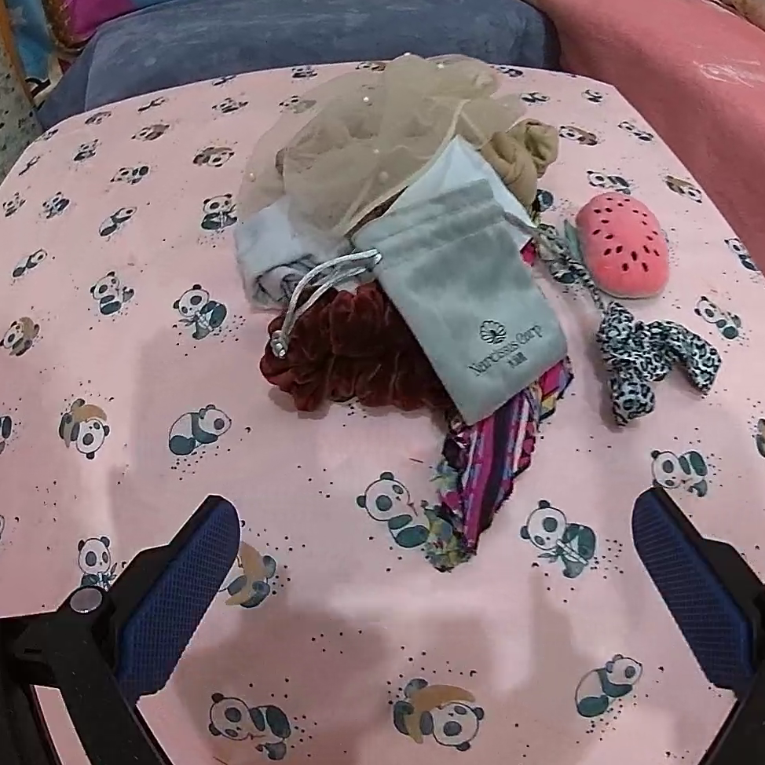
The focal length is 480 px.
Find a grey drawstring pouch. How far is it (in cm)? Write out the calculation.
Position in the image: (450, 266)
Edge pixels: (408, 191), (528, 385)
Size in the image = sqrt((528 - 408)^2 + (385 - 191)^2) = 228 px
Real size: about 10.3 cm
Distance from the camera = focal length * real size / size in the image = 480 * 10.3 / 228 = 21.7 cm
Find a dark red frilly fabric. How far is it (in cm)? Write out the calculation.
Position in the image: (353, 348)
Edge pixels: (304, 411), (413, 334)
Size in the image = sqrt((413 - 304)^2 + (411 - 334)^2) = 133 px
Real size: about 6.0 cm
Distance from the camera = focal length * real size / size in the image = 480 * 6.0 / 133 = 21.7 cm
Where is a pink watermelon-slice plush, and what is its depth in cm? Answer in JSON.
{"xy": [620, 234], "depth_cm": 25.9}
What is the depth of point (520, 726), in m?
0.149
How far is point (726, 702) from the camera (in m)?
0.149
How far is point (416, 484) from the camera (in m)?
0.206
